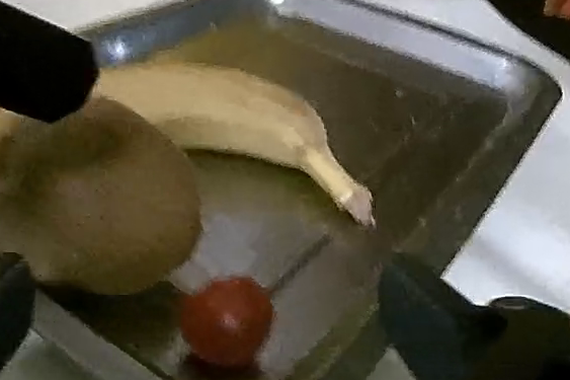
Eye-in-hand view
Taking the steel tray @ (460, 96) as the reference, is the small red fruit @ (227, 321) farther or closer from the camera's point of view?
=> closer
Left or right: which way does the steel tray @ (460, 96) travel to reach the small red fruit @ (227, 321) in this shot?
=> left
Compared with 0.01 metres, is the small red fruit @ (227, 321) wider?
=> Yes
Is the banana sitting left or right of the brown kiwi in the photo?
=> right
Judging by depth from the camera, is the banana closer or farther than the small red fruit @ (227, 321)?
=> farther
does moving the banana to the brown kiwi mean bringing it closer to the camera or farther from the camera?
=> closer
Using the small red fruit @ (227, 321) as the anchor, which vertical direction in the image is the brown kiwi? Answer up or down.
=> up
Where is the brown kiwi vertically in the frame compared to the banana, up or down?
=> down
